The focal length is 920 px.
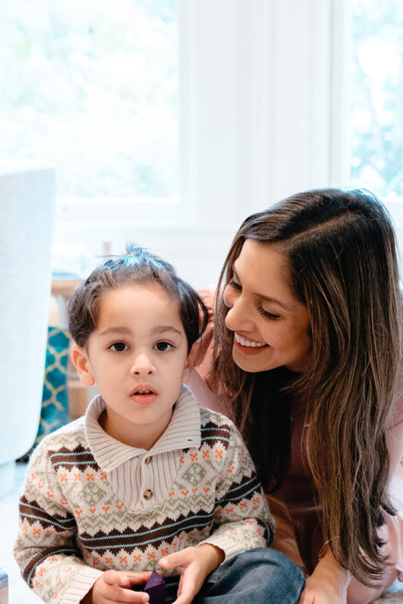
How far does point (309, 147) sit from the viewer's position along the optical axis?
319 cm

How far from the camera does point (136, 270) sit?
4.07ft

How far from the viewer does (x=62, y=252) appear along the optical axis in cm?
287

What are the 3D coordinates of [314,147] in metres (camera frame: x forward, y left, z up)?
(3.20, -0.39, 0.54)

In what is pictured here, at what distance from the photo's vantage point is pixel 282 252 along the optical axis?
1.28 metres

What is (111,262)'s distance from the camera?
128 centimetres

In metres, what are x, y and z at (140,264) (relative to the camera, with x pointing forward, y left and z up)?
(1.25, 0.08, 0.05)

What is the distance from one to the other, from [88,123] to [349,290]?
2.44m

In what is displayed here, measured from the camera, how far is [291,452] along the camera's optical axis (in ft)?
4.98

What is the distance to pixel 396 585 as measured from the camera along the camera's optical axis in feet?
5.28

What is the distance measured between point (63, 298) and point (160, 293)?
161 centimetres

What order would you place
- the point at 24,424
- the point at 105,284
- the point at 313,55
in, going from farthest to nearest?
the point at 313,55, the point at 24,424, the point at 105,284

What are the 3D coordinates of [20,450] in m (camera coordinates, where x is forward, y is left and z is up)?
(2.10, 0.41, -0.34)

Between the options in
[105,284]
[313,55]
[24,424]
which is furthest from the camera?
[313,55]

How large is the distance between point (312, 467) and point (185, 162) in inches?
88.8

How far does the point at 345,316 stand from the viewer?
127 centimetres

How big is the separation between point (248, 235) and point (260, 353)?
6.8 inches

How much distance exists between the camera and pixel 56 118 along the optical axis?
3.55 m

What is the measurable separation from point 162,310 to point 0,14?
2658 millimetres

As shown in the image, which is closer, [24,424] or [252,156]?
[24,424]

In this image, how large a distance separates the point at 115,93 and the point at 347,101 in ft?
2.89

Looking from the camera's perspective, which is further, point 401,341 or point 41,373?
point 41,373

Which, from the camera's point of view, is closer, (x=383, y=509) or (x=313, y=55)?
(x=383, y=509)
